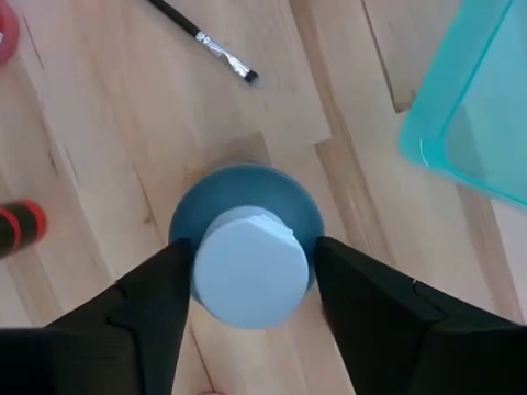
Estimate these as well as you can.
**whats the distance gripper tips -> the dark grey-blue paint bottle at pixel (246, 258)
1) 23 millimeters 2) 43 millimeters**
1) 23 millimeters

